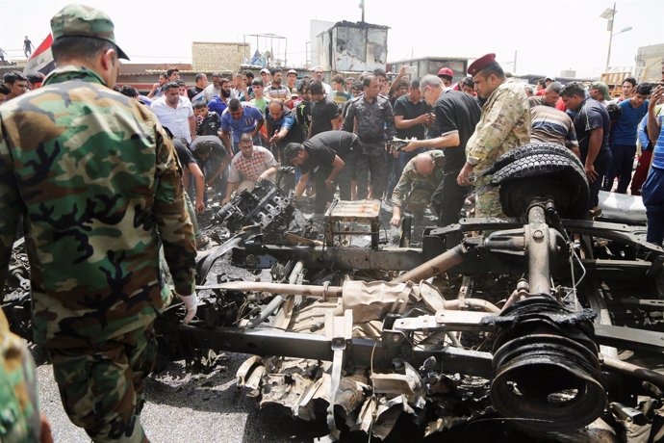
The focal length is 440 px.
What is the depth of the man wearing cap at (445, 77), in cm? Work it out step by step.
Opposite edges: (446, 67), (446, 87)
True size ~ 37.0 cm
Size in the image = 87 - 67 = 20 px
Distance from the camera = focal length * true size / size in the image = 440 * 37.0 / 20 = 814.0 cm
